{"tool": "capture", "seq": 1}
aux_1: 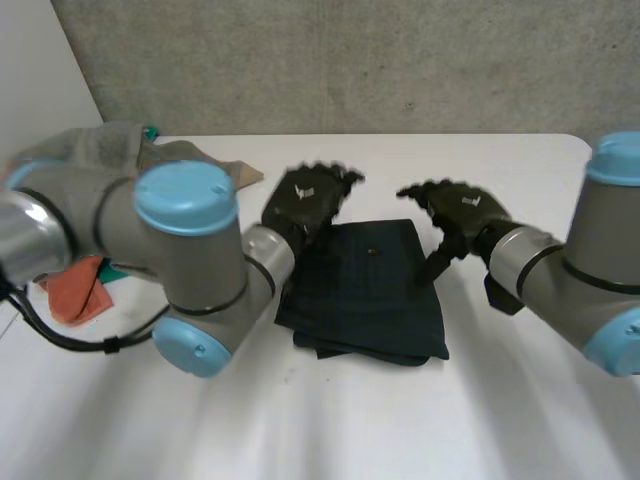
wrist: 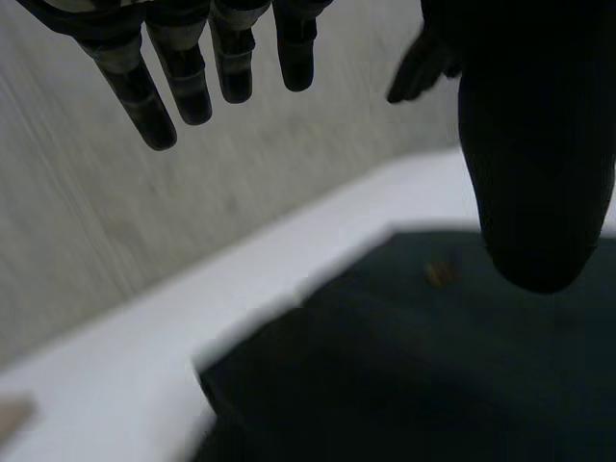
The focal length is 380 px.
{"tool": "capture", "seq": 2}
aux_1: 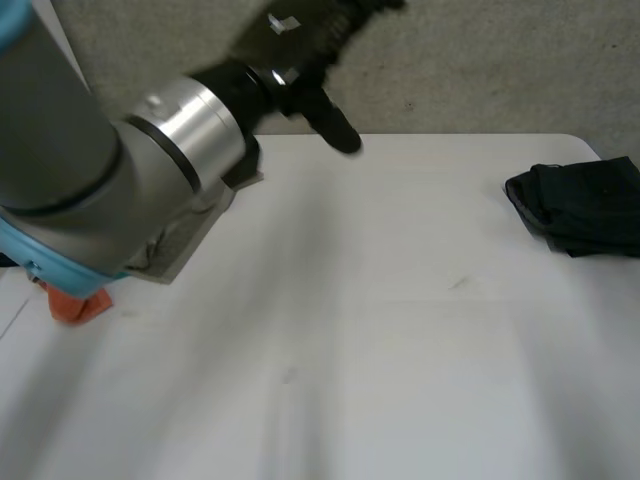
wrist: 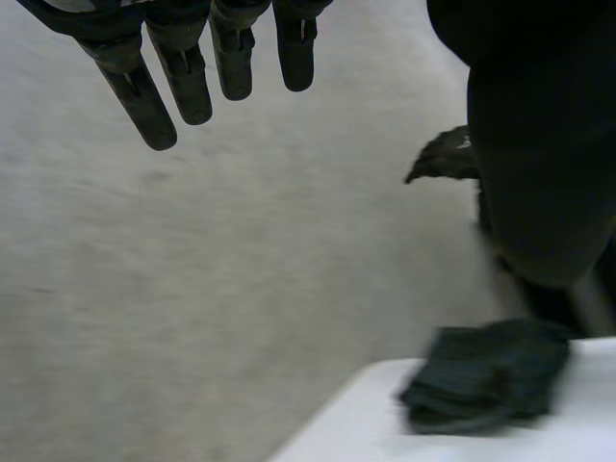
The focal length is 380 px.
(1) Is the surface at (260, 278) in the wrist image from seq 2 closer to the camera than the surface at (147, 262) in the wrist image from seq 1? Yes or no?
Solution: No.
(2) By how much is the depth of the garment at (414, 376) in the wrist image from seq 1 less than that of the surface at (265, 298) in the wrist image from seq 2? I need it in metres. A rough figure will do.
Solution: 0.58 metres.
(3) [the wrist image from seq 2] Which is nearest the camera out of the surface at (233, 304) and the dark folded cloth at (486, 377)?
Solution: The dark folded cloth at (486, 377).
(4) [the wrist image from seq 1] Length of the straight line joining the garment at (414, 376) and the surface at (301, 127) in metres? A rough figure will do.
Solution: About 0.62 metres.
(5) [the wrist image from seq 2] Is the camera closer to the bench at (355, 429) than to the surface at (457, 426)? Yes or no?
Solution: No.
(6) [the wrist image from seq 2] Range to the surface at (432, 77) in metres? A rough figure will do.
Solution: About 1.80 metres.
